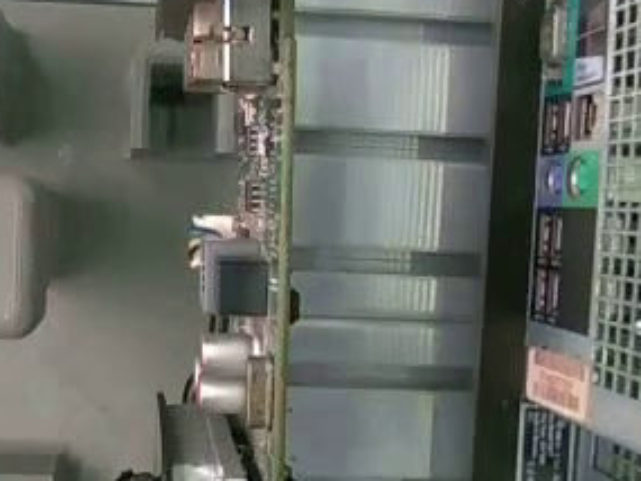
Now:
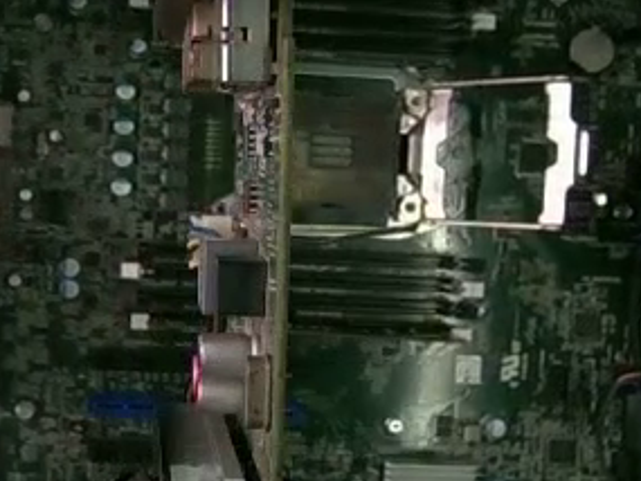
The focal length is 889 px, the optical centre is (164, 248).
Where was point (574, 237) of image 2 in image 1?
out of view
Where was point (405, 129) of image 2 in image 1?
out of view
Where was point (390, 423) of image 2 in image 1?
out of view
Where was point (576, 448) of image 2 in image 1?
out of view
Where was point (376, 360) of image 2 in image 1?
out of view
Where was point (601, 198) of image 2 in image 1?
out of view
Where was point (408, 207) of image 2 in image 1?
out of view
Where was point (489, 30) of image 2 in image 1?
out of view
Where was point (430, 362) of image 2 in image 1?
out of view
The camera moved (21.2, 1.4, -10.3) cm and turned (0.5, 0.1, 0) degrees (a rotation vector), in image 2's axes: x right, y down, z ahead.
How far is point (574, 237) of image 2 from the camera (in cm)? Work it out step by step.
Same point in image 1: out of view, so can't triangulate
Depth: about 39.4 cm
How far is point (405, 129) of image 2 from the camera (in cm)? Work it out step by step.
Same point in image 1: out of view, so can't triangulate
Depth: about 38.9 cm
